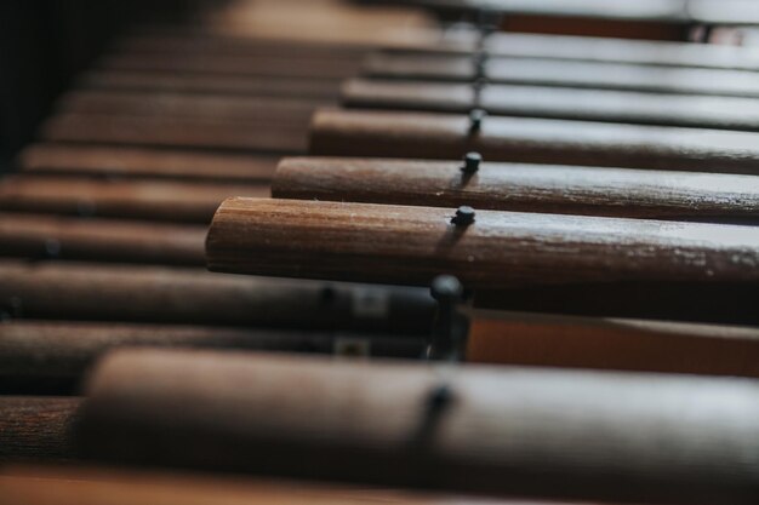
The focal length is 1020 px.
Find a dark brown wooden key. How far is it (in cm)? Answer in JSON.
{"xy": [144, 162], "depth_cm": 54.4}
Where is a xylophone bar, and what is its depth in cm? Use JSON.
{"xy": [189, 105], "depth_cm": 58.0}
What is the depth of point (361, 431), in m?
0.316
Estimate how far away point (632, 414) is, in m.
0.316
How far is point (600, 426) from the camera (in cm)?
31.5
